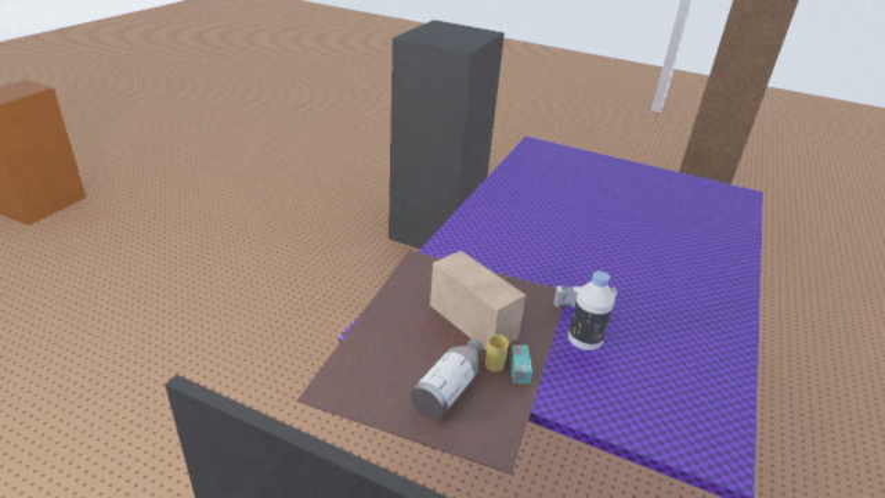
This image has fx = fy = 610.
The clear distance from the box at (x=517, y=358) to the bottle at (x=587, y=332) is 10.7 centimeters.
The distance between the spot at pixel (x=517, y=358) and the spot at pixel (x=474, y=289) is 14.6 centimeters.
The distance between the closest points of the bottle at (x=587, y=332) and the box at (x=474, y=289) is 10.1 centimeters.
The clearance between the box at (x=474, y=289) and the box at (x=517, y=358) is 2.3 centimeters.
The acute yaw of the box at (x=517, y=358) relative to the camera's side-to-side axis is 89°.
